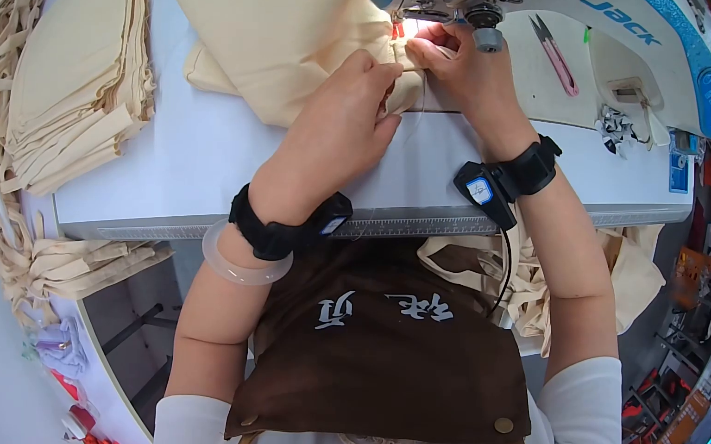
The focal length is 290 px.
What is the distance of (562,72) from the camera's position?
23.0cm

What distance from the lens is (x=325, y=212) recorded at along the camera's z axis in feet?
0.739

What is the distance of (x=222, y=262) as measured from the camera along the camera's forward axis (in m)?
0.213

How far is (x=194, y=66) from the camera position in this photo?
21.4cm

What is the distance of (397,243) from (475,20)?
1.237ft

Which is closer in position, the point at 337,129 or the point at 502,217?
the point at 337,129

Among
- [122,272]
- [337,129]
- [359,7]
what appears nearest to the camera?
[337,129]

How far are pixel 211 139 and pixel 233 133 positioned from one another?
26 millimetres

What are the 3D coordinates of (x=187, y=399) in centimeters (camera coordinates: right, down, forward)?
(-13.8, 15.1, 17.5)

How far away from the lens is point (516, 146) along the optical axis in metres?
0.196

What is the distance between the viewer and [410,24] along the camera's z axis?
22.4cm

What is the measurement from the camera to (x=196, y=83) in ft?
0.737

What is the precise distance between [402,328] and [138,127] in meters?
0.358

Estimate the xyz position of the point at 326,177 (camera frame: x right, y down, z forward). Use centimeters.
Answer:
(-1.9, -2.9, 18.1)

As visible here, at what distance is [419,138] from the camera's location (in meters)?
0.257

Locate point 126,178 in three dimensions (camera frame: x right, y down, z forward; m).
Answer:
(-0.282, -0.055, 0.266)

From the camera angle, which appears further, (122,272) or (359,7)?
(122,272)

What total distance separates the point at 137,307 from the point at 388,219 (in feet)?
4.883

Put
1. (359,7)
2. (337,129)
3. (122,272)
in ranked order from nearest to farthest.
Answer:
(337,129), (359,7), (122,272)

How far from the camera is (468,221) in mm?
285

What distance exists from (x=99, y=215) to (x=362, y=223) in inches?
14.06

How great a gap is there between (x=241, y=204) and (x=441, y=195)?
0.599 feet
